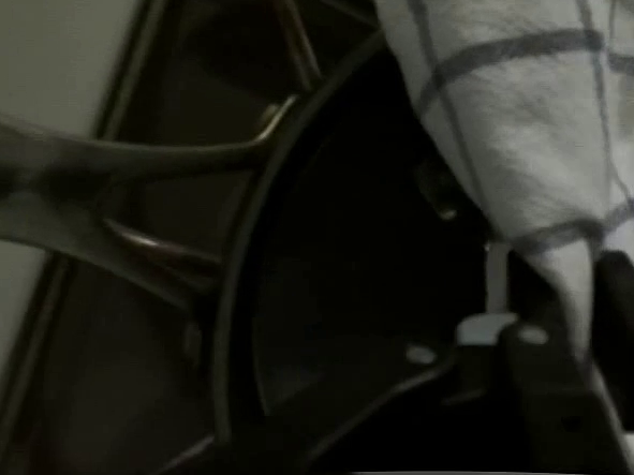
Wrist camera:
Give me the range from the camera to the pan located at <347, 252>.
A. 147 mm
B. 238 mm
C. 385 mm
B.
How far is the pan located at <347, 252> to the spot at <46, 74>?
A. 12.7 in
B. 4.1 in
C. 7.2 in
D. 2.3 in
B.
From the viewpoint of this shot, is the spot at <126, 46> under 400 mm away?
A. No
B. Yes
B.
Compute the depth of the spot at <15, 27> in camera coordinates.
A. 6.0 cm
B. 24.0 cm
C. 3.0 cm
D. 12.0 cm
B.
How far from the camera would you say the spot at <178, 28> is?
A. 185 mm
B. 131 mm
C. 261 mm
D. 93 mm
C.
